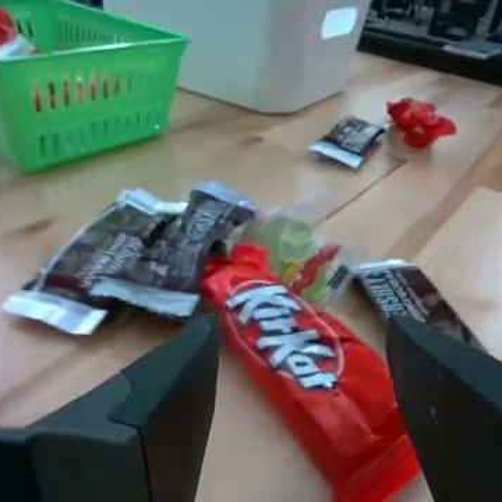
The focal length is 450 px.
Question: Would pushing the red KitKat bar at pixel x=304, y=354 to the left, as seen from the camera, move it toward the dark bars at pixel x=141, y=254?
A. no
B. yes
Answer: B

Question: Which way should a wrist camera swing, right or left, to re-center its view from the red KitKat bar at pixel x=304, y=354 to the dark bars at pixel x=141, y=254?
A. right
B. left
Answer: B

